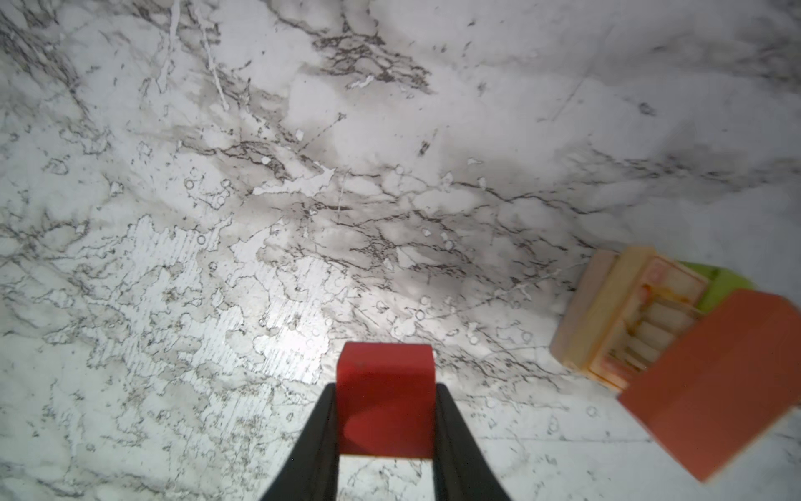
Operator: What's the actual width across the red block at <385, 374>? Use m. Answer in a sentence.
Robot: The width of the red block at <385, 374> is 0.03 metres.
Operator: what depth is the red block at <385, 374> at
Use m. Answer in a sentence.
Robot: The distance from the camera to the red block at <385, 374> comes out to 0.09 metres.
